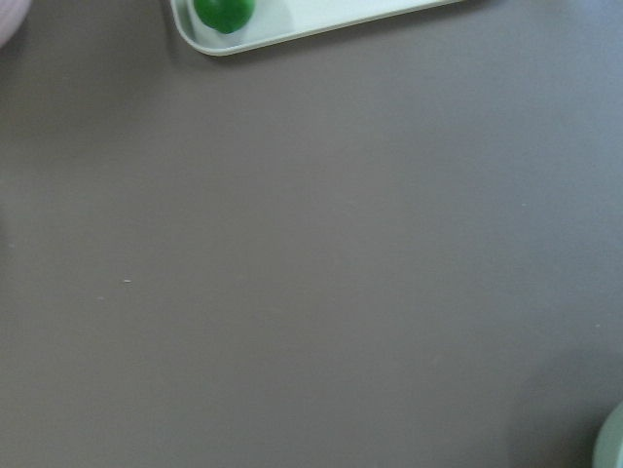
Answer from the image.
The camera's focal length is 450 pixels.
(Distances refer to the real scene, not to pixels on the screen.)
1. How far is pixel (114, 79) away from pixel (348, 67)?
19.0 cm
2. distance from camera to pixel (391, 347)?
34.1 cm
3. Pixel (114, 79) is how far from the camera?
36.2 cm
4. Please report the distance between the lens and pixel (602, 372).
34.9 cm
5. Depth of pixel (525, 47) from the viewer?
38.7 cm
6. Find the distance between pixel (348, 67) and the camera.
37.5 cm
7. What's the range from the camera to pixel (526, 376)?
34.5 cm
8. Along the viewing direction, how far away is pixel (580, 50)?
39.0 cm
